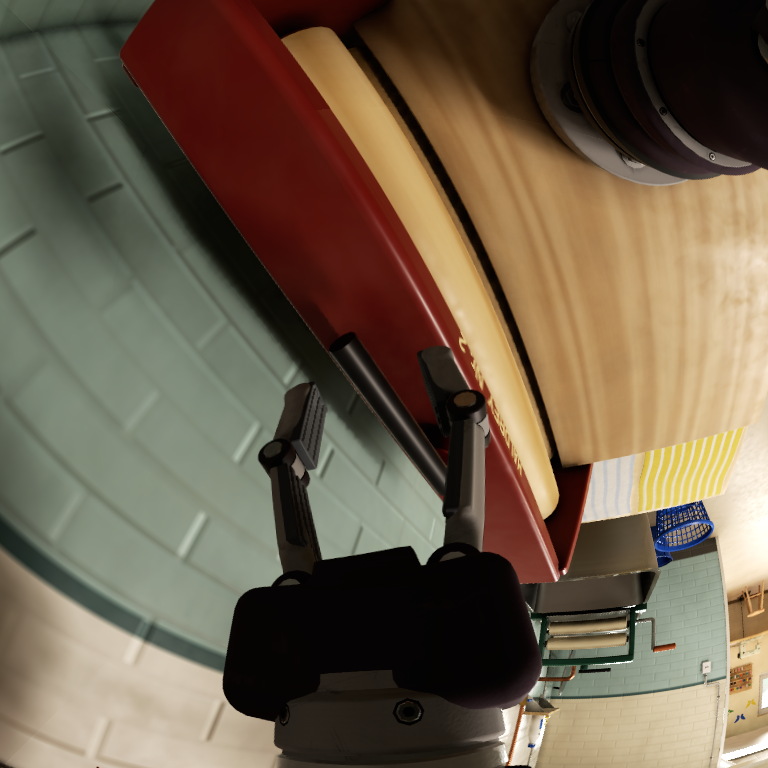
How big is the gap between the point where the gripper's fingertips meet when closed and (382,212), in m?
0.092

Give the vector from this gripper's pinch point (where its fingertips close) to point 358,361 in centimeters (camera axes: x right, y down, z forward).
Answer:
(-0.8, -1.8, 4.3)

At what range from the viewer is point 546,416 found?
18.66 inches

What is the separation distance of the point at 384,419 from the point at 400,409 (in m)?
0.010

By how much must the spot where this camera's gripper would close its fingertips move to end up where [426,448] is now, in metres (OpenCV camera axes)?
(0.030, 0.032, 0.080)

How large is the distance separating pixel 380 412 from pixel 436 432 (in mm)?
58

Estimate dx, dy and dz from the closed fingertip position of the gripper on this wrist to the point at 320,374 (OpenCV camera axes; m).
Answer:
(-0.094, -0.022, 0.415)

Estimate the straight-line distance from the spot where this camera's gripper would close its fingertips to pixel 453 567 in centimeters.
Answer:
8.3

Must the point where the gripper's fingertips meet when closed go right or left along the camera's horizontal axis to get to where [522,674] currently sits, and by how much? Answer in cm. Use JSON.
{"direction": "right", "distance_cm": 2.4}

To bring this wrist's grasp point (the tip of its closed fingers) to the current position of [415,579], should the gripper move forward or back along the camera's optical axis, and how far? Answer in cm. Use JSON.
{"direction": "back", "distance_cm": 7.8}

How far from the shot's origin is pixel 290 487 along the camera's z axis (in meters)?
0.092

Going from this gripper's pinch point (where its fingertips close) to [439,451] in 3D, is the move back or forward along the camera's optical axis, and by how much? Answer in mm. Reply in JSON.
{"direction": "forward", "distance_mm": 93}

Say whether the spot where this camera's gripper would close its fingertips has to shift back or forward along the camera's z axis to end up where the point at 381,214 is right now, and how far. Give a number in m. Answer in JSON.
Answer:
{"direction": "forward", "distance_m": 0.025}

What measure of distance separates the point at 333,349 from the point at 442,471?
0.108m

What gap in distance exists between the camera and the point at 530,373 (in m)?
0.428

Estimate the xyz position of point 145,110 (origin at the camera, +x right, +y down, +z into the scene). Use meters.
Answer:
(-0.343, -0.394, 0.315)

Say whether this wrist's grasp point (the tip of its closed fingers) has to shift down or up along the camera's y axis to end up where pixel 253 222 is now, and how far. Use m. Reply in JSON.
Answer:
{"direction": "up", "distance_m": 0.093}

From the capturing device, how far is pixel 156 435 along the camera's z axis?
1.006ft

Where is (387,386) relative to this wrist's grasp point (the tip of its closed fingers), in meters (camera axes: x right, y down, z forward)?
(0.007, -0.005, 0.056)

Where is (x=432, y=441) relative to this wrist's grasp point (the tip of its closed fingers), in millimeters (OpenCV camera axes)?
(37, 31, 98)
